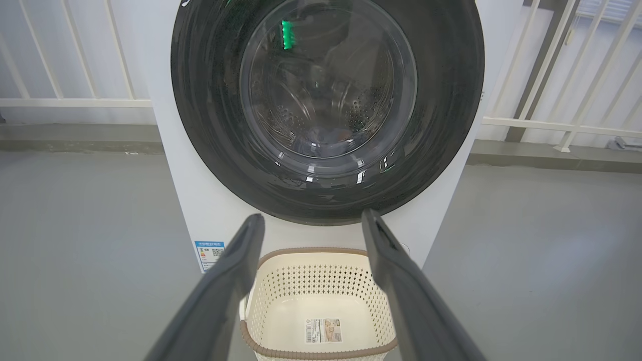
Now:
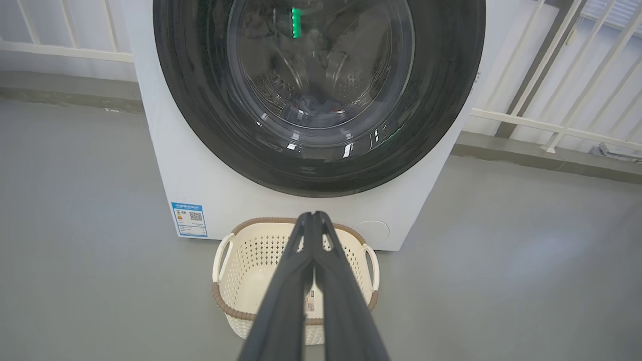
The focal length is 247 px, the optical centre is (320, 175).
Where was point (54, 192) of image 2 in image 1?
[83, 238]
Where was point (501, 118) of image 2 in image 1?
[509, 123]
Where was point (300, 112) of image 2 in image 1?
[312, 145]
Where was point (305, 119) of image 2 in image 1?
[318, 150]
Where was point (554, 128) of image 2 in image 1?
[565, 127]
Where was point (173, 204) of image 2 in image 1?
[196, 243]
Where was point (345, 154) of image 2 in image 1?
[358, 181]
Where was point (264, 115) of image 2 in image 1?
[279, 153]
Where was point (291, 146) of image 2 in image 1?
[309, 179]
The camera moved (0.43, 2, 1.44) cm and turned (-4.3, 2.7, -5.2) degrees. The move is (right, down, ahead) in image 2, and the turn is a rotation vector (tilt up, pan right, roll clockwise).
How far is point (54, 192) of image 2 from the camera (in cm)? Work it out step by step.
Match in image 1: (83, 238)
Lens distortion: too large to triangulate
Depth by eye ≈ 63.2 cm
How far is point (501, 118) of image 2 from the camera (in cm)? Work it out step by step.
Match in image 1: (509, 123)
Lens distortion: small
Corrected for the turn = (509, 123) rotated by (4.3, -2.7, 5.2) degrees = (499, 122)
Shift in y = 122 − 118 = 4 px, too small to triangulate
Depth by eye ≈ 128.8 cm
